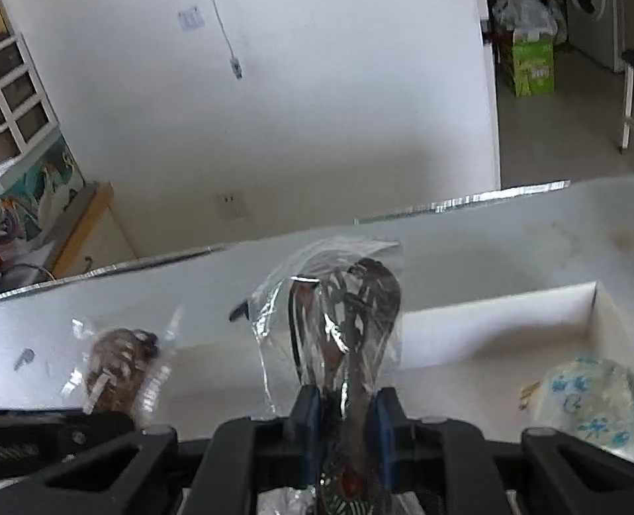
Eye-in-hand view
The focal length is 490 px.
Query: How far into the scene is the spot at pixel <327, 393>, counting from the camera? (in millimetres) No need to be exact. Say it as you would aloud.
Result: One hundred thirty-eight millimetres
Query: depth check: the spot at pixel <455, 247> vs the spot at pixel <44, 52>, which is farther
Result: The spot at pixel <44, 52>
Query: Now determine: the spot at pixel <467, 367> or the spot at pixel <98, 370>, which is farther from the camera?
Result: The spot at pixel <467, 367>
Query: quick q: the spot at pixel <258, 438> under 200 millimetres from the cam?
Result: Yes
